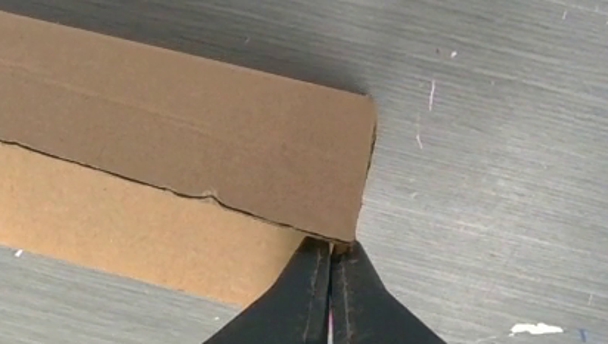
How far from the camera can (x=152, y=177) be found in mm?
166

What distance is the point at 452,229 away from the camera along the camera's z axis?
0.361 m

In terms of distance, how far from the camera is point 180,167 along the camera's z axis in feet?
0.549

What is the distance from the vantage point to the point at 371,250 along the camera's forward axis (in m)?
0.367

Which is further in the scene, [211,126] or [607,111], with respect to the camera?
[607,111]

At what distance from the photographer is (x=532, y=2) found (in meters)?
0.337

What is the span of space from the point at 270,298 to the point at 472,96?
0.894ft

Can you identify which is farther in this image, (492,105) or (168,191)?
(492,105)

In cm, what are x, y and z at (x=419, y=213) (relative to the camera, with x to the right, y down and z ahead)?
(6.7, 2.4, 36.1)

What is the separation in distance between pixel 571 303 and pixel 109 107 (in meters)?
0.293

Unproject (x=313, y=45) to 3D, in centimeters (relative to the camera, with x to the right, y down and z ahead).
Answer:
(0.6, -7.0, 35.1)

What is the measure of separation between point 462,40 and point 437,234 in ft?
0.358

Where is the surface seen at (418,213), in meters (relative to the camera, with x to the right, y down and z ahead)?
(0.066, 0.024, 0.361)

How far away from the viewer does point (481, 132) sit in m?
0.350

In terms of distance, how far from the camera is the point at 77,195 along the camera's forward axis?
0.564ft

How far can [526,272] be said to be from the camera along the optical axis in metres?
0.361

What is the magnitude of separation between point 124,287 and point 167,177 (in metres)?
0.238

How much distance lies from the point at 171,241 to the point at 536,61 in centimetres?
24.9

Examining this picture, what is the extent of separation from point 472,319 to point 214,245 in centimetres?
24.5

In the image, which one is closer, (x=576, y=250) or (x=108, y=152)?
(x=108, y=152)

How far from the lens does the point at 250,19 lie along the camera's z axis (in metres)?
0.352
